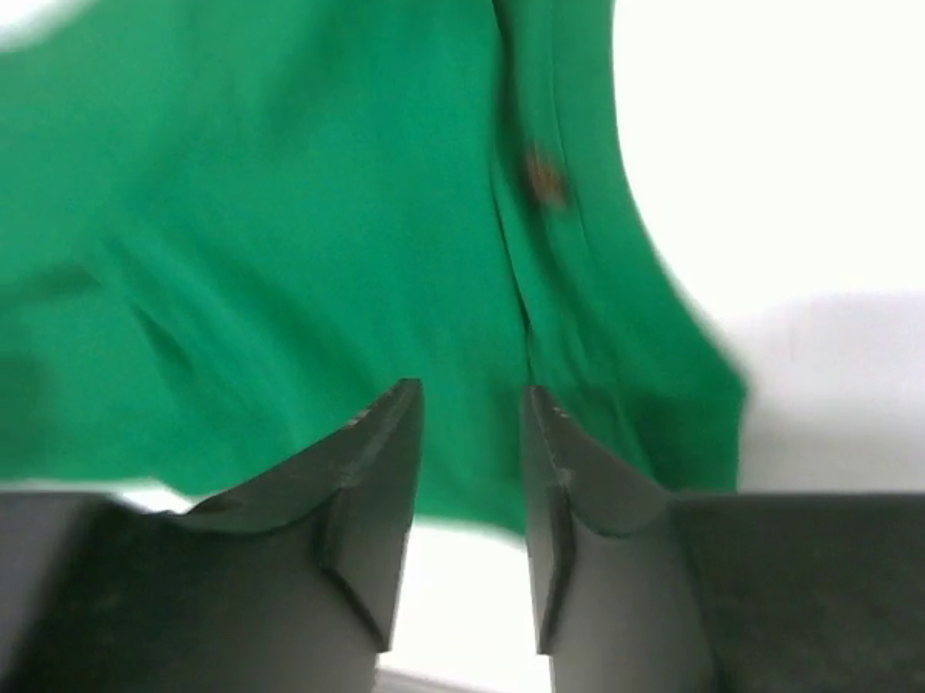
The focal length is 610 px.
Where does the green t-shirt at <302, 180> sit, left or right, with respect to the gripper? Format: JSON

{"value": "left"}

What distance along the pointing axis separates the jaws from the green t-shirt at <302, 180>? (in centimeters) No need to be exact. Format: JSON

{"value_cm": 9}

